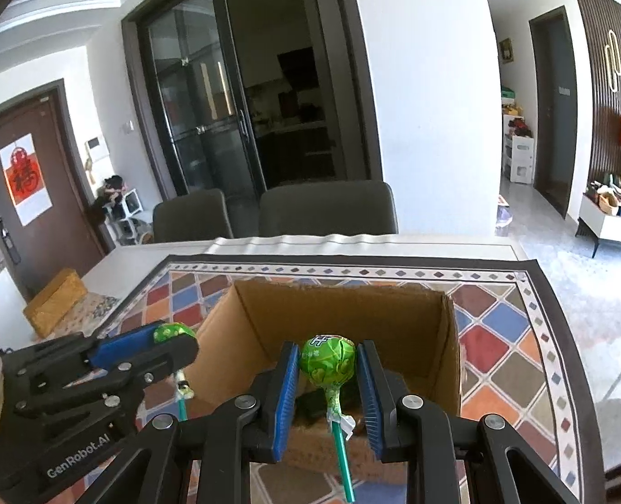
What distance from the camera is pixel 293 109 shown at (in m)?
3.22

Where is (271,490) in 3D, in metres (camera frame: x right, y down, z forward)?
(-0.048, 0.257, 0.219)

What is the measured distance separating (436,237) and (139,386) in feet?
2.05

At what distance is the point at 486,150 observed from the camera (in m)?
1.06

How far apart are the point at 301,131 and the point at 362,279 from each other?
3.03m

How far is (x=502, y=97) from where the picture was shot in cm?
261.9

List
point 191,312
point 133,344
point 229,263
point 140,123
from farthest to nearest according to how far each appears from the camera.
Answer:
point 140,123, point 229,263, point 191,312, point 133,344

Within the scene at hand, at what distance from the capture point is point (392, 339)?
0.28m

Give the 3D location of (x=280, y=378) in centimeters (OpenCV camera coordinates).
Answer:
(-1.1, 4.2, 8.7)

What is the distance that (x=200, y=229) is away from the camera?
0.93 m

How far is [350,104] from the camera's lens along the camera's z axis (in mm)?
1294

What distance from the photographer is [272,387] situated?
0.269 ft

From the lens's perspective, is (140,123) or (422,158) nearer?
(422,158)

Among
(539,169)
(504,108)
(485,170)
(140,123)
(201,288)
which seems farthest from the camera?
(504,108)

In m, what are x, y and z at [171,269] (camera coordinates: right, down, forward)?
(-0.389, 0.043, 0.714)

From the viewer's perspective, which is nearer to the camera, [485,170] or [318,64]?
[485,170]

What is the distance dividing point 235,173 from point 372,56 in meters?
1.10

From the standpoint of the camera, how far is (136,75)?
4.549 feet

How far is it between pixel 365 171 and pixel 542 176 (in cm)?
257.9

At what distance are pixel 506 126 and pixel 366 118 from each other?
2746 millimetres

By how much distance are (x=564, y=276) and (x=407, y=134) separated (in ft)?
4.58

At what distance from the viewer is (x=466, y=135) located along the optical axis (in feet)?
3.47

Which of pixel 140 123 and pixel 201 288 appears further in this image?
pixel 140 123
